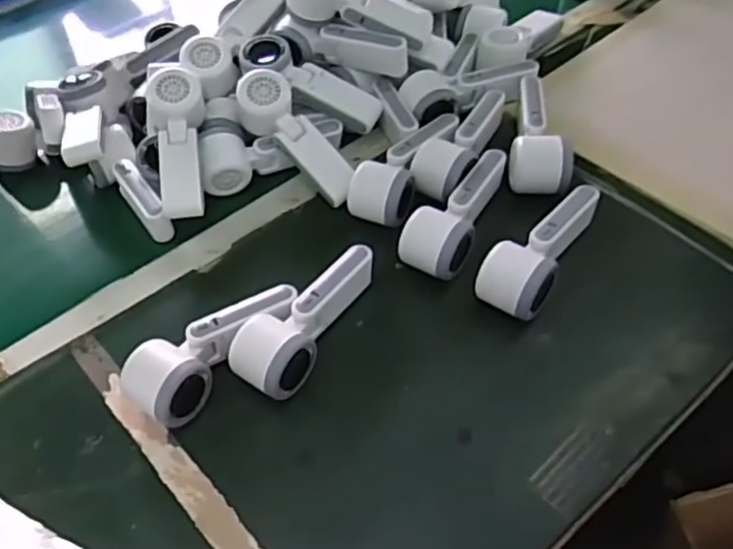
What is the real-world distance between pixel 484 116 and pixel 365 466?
0.410 metres

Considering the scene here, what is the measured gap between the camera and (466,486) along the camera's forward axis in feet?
1.708

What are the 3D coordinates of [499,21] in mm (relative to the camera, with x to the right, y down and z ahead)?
(161, -309, 851)

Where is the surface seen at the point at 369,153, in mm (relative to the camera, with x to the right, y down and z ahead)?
(3, -136, 766)

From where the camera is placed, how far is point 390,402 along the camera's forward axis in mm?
572

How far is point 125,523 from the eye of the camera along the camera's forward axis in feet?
1.599

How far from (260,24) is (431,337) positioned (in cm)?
42.5

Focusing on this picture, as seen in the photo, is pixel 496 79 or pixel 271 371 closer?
pixel 271 371

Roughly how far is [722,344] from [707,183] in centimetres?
28.8

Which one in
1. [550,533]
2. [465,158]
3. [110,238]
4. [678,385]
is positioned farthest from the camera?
[110,238]

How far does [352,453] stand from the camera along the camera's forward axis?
538 mm

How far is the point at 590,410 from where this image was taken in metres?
0.560

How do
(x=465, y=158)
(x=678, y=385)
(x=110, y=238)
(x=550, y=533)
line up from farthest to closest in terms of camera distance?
(x=110, y=238) > (x=465, y=158) > (x=678, y=385) > (x=550, y=533)

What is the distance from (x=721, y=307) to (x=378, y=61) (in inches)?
17.08

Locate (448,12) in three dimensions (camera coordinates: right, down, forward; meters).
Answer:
(0.103, -0.331, 0.875)

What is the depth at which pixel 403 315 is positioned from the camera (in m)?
0.629

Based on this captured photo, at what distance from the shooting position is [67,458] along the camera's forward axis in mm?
518

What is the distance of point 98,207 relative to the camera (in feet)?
2.506

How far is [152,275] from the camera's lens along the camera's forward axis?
0.659m

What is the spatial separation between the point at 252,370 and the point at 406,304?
6.80 inches

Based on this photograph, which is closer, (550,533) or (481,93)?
(550,533)

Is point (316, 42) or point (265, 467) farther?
point (316, 42)

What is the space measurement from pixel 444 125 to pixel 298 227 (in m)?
0.196
